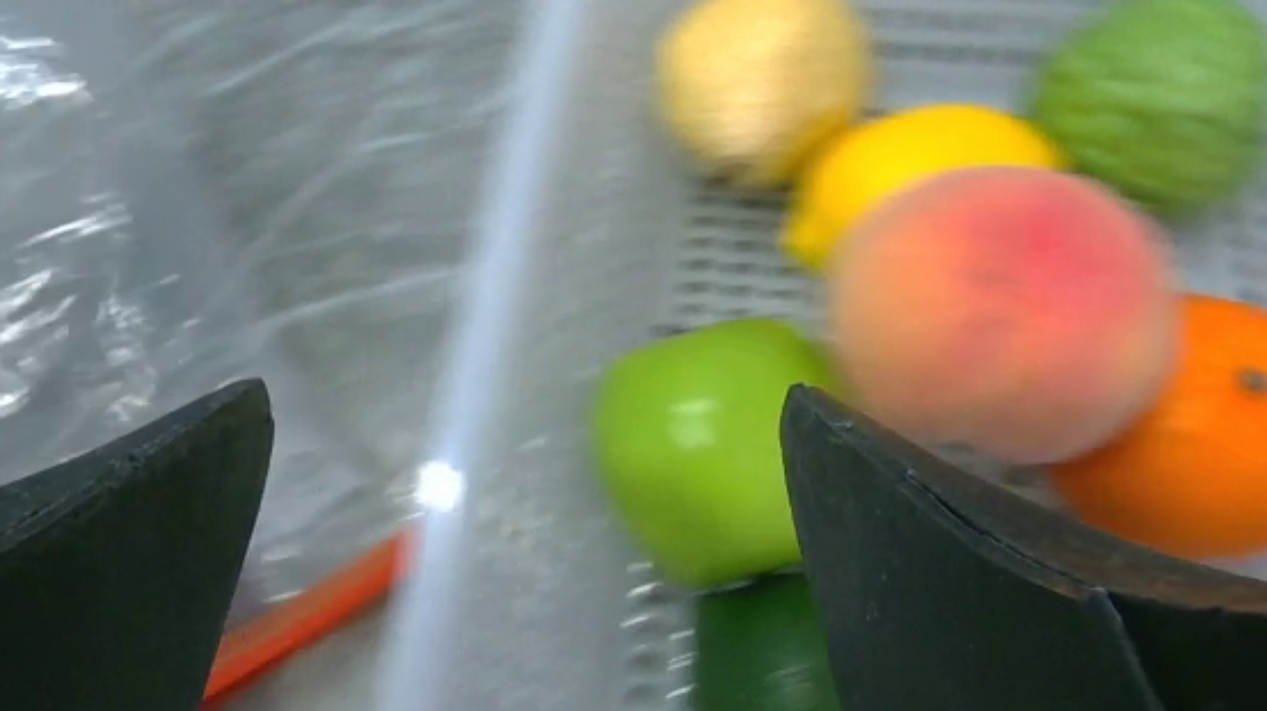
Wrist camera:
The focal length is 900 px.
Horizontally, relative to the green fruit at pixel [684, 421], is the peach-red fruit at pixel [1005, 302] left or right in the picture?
right
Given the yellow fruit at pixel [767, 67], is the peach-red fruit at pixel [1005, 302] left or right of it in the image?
right
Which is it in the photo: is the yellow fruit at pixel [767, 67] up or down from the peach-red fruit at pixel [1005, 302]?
up
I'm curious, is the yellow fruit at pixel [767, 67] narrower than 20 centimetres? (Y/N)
Y
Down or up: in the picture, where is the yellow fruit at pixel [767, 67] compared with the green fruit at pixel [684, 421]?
up
